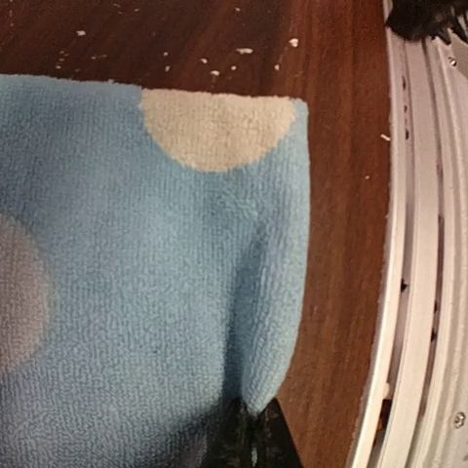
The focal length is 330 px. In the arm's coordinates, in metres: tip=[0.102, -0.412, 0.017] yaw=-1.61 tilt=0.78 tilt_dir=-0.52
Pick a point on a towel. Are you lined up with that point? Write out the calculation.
Towel: at (119, 228)
Spot straight below the gripper: (241, 407)
Offset right in the picture: about -0.043 m
Offset up in the picture: about 0.053 m
Picture right, in the arm's axes = (cos(yaw), sin(yaw)) = (cos(-1.61), sin(-1.61)) = (-0.039, -0.999)
Picture up, in the arm's axes = (-sin(yaw), cos(yaw)) = (0.999, -0.039)
Move = offset right * picture right + offset up * picture up = -0.043 * (-0.039, -0.999) + 0.053 * (0.999, -0.039) = (0.055, 0.041) m
Goal = tip + move = (0.102, -0.412) + (0.055, 0.041) = (0.157, -0.371) m
Distance to move = sqrt(0.055^2 + 0.041^2) = 0.069 m
Lined up (within 0.02 m)? 0.069 >= 0.02, so no
